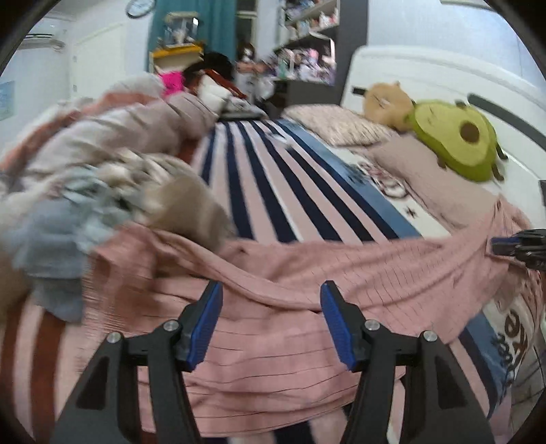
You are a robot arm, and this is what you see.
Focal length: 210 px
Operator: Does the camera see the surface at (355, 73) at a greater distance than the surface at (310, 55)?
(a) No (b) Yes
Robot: a
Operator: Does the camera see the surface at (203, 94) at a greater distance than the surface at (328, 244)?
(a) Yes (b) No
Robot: a
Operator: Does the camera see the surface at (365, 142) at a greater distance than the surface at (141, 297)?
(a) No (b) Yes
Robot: b
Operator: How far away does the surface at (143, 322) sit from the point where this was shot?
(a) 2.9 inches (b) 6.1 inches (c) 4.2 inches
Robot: b
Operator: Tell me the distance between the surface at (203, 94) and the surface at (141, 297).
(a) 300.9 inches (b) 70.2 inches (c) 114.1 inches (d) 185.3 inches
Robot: b
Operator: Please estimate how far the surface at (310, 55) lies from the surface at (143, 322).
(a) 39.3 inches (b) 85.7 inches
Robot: b
